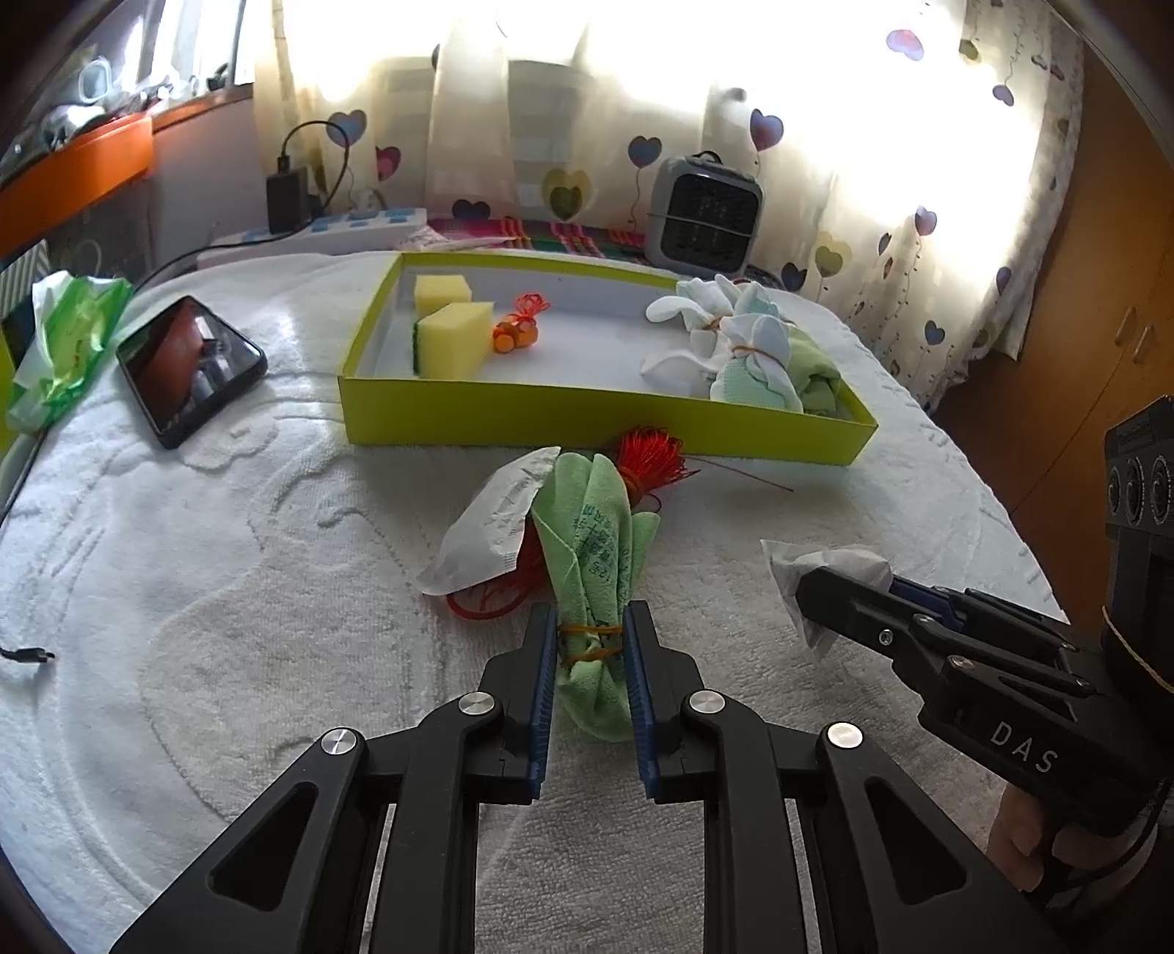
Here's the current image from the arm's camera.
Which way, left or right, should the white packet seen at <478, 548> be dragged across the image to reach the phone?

Left.

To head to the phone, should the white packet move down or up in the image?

Up.

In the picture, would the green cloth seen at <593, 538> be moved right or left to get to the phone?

Left.

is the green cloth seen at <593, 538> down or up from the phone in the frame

Down.

